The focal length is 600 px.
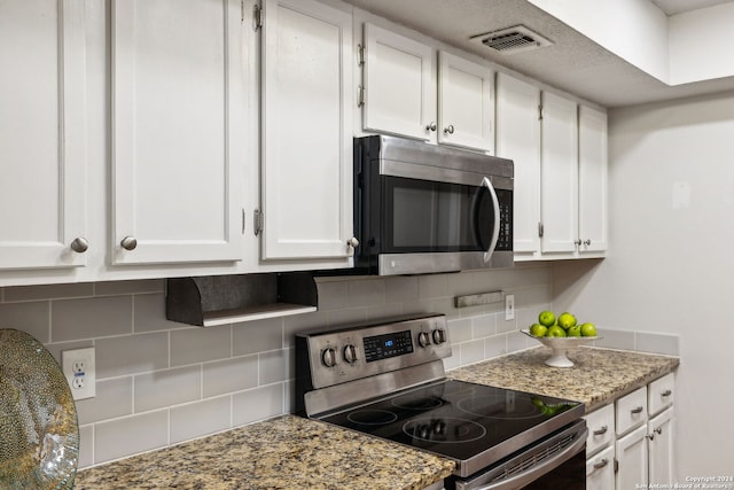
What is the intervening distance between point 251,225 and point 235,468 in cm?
59

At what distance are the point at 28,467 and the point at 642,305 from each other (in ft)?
8.99

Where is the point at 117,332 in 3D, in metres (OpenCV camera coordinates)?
(-0.62, 0.22, 1.50)

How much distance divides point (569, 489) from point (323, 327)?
953 millimetres

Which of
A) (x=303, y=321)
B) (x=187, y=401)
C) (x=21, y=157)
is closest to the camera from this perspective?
(x=21, y=157)

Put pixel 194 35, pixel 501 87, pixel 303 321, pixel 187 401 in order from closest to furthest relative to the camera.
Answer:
1. pixel 194 35
2. pixel 187 401
3. pixel 303 321
4. pixel 501 87

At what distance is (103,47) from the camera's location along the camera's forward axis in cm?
116

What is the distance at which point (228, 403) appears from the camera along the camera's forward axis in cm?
173

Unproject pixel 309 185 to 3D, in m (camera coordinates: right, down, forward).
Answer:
(-0.15, -0.16, 1.56)

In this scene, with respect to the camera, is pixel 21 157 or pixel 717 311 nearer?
pixel 21 157

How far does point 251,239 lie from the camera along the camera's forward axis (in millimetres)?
1432

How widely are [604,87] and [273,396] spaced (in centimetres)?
196

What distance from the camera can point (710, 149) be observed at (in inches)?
110

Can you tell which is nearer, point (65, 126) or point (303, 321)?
point (65, 126)

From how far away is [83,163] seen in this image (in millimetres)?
1125

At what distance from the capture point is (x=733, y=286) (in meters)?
2.73

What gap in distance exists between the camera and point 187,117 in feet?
4.25

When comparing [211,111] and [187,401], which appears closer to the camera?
[211,111]

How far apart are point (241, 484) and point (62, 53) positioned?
96 cm

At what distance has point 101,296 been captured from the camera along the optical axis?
4.81 ft

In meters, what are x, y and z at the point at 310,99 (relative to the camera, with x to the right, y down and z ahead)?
(-0.15, -0.38, 1.57)

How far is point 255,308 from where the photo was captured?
68.6 inches

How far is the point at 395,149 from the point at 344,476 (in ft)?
2.85
